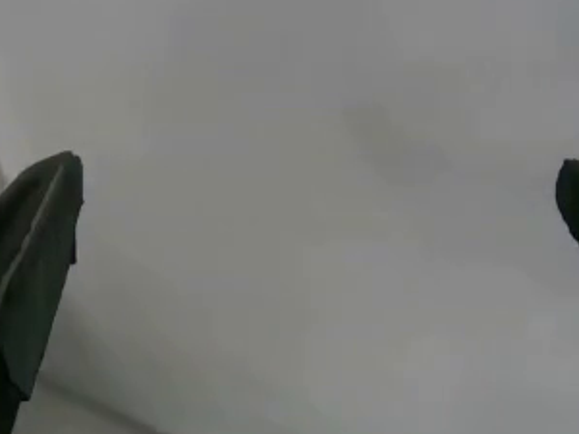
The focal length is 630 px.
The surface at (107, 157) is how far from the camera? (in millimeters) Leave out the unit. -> 352
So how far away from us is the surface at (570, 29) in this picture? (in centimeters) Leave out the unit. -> 19.1
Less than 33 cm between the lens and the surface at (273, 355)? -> Nope.
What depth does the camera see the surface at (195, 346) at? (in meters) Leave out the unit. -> 0.496
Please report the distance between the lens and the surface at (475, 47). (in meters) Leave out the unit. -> 0.209
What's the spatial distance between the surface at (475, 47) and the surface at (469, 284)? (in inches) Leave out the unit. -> 4.9
